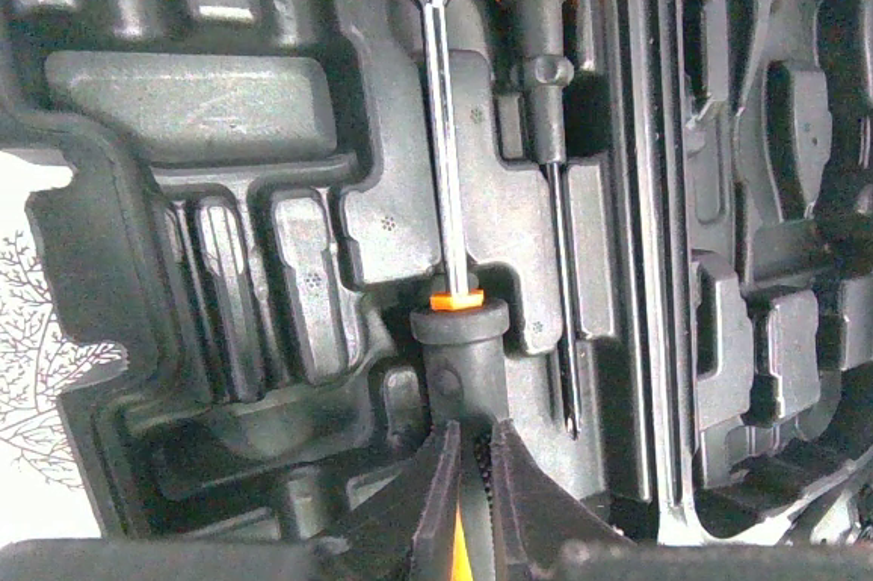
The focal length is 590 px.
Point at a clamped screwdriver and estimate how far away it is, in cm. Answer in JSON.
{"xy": [461, 328], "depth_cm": 13.4}
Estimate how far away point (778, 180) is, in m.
0.238
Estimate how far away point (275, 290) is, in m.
0.127
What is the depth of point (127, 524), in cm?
11.9
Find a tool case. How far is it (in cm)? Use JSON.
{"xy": [239, 234], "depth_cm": 12.2}
